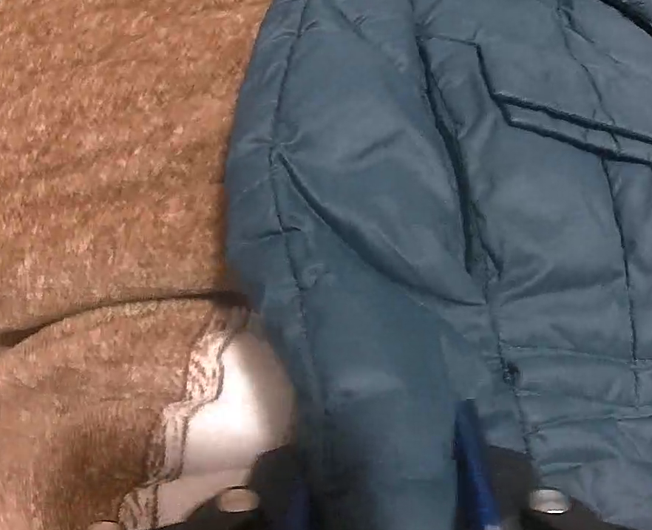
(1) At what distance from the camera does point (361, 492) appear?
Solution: About 8.7 cm.
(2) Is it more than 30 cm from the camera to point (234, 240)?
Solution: Nope.
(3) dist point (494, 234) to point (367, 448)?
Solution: About 7.3 cm.
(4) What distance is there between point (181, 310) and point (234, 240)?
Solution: About 5.1 cm.
